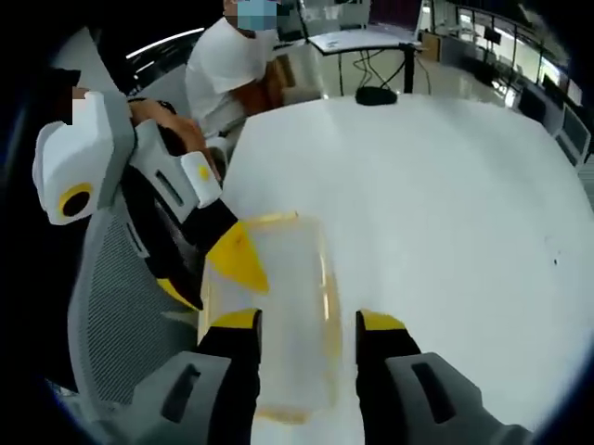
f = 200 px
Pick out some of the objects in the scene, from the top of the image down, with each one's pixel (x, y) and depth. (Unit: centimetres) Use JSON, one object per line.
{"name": "black computer mouse", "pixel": [365, 95], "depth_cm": 36.4}
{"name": "clear plastic container", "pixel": [302, 346], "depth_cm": 17.9}

